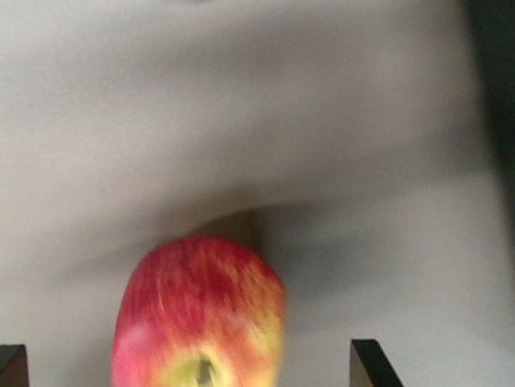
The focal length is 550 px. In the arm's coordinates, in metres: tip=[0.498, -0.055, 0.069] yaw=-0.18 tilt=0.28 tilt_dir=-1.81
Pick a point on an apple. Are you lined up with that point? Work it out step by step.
Apple: pixel (201, 310)
Where the gripper would land: (199, 289)
Offset right in the picture ≈ 0.002 m
Offset up in the picture ≈ -0.004 m
Picture right, in the arm's axes = (cos(yaw), sin(yaw)) = (cos(-0.18), sin(-0.18)) = (0.984, -0.179)
Picture up, in the arm's axes = (-sin(yaw), cos(yaw)) = (0.179, 0.984)
Move = offset right × picture right + offset up × picture up = 0.002 × (0.984, -0.179) + (-0.004) × (0.179, 0.984) = (0.001, -0.004) m
Goal = tip + move = (0.498, -0.055) + (0.001, -0.004) = (0.499, -0.059) m
Distance to move = √(0.001² + (-0.004)²) = 0.004 m
Lined up (within 0.02 m)? 0.004 < 0.02, so yes
